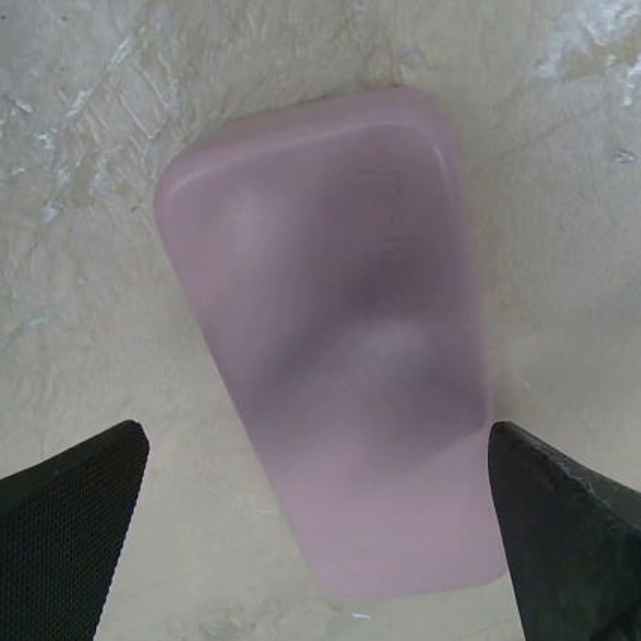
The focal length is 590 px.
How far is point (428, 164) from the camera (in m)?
0.121
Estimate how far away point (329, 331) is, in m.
0.143
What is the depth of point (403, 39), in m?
0.134
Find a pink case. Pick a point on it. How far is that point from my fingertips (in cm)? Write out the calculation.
Where the fingertips would meet: at (316, 436), depth ≈ 14.8 cm
Pink case: at (312, 221), depth ≈ 12.8 cm
Forward = object depth - fingertip depth = 12.8 - 14.8 = -2.0 cm
Right of the fingertips ≈ 0.0 cm
Down from the fingertips ≈ -5.0 cm
Total distance = √(forward² + right² + down²) = √((-2.0)² + 0.0² + (-5.0)²) = 5.4 cm
